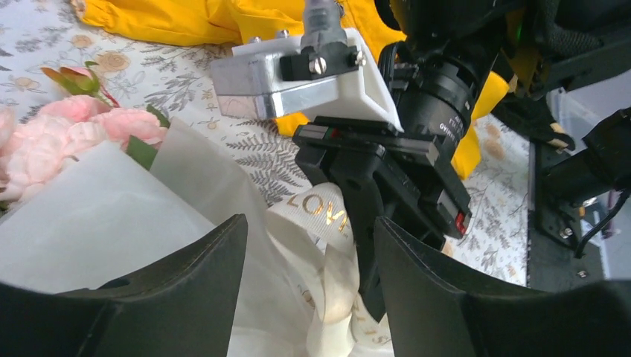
Input: Find: distance between gripper tips and the paper at (106, 221). Answer in centimeters. Number only.
Output: 11.4
Input: Does the yellow garment at (178, 22) lie left or right of the jaws?
Output: left
Input: From the tips of the fingers, how far is it to the cream lettered ribbon? Answer in centimeters. Number only.
Output: 0.9
